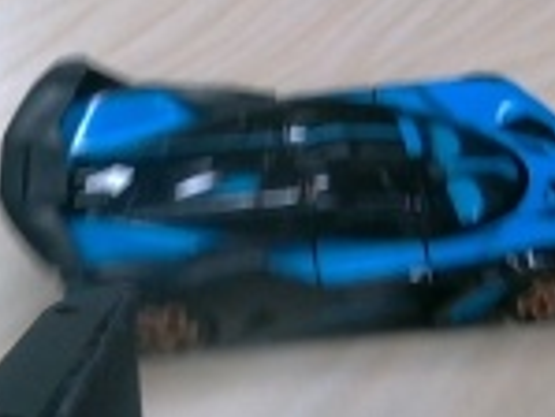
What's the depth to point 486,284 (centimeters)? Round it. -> Roughly 18 cm
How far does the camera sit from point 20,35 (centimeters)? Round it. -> Roughly 26 cm
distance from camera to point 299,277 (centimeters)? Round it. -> Roughly 17 cm
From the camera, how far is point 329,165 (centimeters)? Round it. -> Roughly 18 cm
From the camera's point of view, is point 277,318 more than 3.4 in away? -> Yes
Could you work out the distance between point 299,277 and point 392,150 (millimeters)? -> Roughly 38 mm
